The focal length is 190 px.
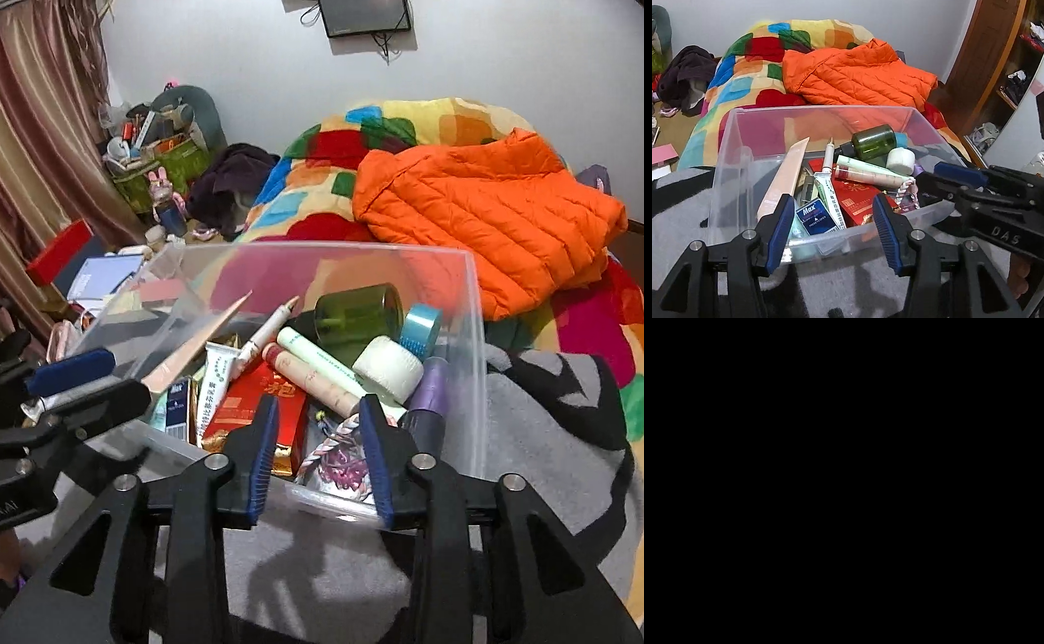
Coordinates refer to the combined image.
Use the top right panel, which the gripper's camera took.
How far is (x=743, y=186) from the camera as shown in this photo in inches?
7.72

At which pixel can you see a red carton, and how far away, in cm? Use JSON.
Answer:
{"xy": [859, 198], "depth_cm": 20.1}

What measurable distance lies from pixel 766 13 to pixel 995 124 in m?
2.194

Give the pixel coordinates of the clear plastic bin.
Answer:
(735, 149)

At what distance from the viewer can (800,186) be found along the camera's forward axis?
8.05 inches

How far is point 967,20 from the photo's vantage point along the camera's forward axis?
146.2 cm

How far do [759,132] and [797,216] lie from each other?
0.116m

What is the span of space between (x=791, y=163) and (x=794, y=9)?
155.7 cm

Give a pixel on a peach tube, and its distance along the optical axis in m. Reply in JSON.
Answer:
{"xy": [785, 179], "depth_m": 0.198}

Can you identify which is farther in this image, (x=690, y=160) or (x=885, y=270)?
(x=690, y=160)

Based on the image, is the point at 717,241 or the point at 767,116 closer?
the point at 717,241

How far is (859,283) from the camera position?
15.4 cm

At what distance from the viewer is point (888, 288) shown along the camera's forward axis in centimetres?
15.4

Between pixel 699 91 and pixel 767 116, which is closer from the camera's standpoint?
pixel 767 116

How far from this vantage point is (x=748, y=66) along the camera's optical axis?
541 millimetres

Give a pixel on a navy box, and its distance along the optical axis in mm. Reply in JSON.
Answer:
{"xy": [816, 219], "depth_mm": 168}

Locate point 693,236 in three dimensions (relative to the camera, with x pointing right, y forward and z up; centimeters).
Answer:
(-15.8, 13.5, -8.5)

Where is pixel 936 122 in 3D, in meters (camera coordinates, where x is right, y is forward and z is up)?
(0.339, 0.653, 0.135)

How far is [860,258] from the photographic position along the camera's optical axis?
0.174 metres

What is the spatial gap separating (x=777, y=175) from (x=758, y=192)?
0.032 metres

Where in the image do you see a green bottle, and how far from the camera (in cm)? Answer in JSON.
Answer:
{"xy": [873, 142], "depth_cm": 24.9}

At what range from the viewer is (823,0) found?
1.135 m
